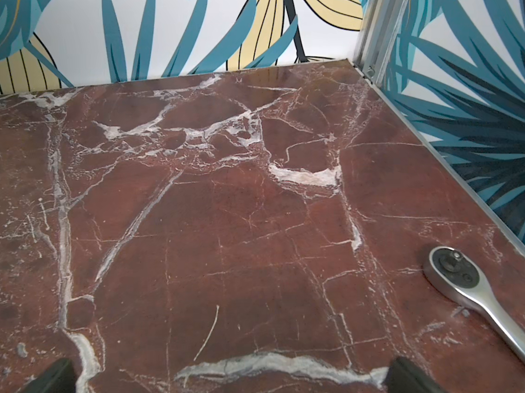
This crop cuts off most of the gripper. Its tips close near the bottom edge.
I need to move sideways to line up with the ratchet at [466, 287], and the move is 14.6 centimetres to the right.
The forward offset of the ratchet at [466, 287] from the gripper's fingertips along the approach axis is 8.9 centimetres.
